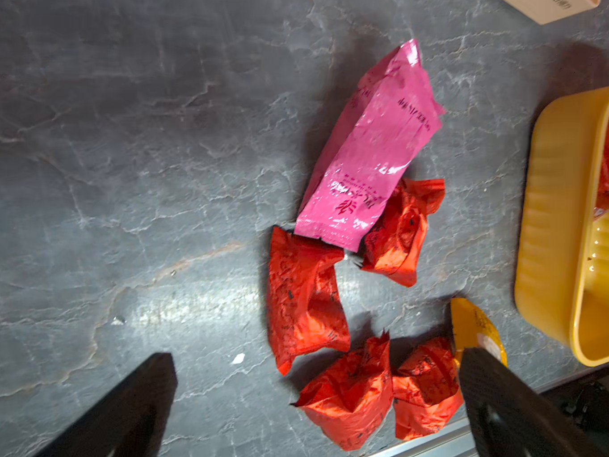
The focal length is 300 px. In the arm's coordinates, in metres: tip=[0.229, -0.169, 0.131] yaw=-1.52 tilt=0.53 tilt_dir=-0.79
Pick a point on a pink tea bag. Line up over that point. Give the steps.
Pink tea bag: pixel (367, 151)
Going straight down, the gripper lands at: (247, 252)
Offset right in the image ≈ 0.066 m
Offset up in the image ≈ 0.063 m
Image right, in the arm's axes = (cos(yaw), sin(yaw)) = (cos(-1.52), sin(-1.52)) = (0.051, -0.999)
Image up, in the arm's axes = (-sin(yaw), cos(yaw)) = (0.999, 0.051)
Move = offset right × image right + offset up × image up = 0.066 × (0.051, -0.999) + 0.063 × (0.999, 0.051) = (0.066, -0.063) m
Goal = tip + move = (0.229, -0.169) + (0.066, -0.063) = (0.295, -0.232) m
Distance to move = √(0.066² + (-0.063)²) = 0.091 m
Lined up before the move (within 0.02 m)? 0.091 ≥ 0.02, so no
